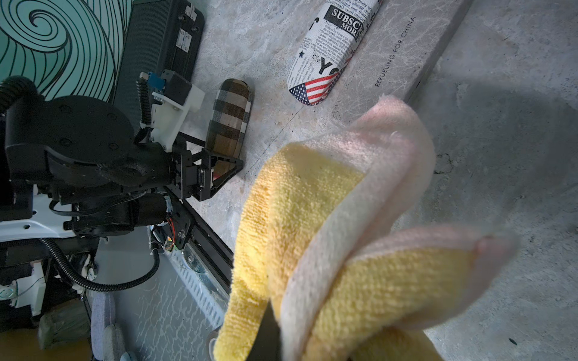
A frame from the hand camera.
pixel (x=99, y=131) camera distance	18 cm
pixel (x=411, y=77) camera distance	20 cm
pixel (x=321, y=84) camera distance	26 cm
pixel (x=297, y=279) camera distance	6 cm
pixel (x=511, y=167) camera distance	18 cm
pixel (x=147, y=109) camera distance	25 cm
